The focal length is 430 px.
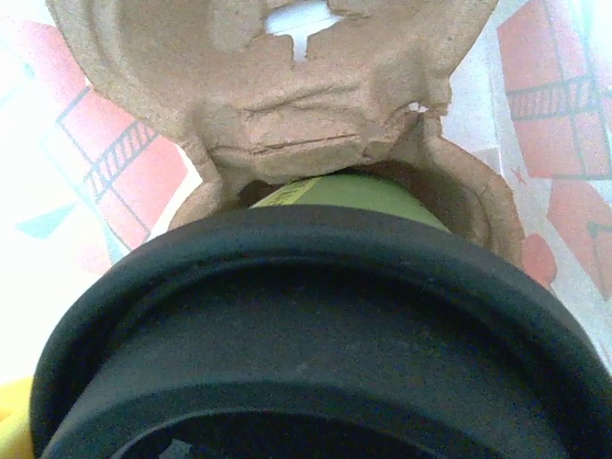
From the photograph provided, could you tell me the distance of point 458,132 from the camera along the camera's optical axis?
178 mm

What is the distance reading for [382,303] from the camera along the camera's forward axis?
0.186 ft

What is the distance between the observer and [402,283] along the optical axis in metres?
0.060

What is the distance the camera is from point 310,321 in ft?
0.172

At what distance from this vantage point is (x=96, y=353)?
0.236 feet

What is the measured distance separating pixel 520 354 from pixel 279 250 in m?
0.037

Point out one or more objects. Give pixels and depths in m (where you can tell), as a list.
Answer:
- takeout coffee [327, 317]: 0.053 m
- brown pulp carrier [285, 86]

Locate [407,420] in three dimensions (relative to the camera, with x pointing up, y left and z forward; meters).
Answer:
(-0.020, -0.011, 0.046)

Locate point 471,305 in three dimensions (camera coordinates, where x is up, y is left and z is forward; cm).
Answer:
(-1.1, -2.3, 6.0)

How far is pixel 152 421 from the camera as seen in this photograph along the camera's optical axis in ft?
0.166

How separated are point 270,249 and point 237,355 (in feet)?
0.051

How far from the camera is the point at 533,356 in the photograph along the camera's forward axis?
0.062m

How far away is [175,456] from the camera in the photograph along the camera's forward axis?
0.079 metres
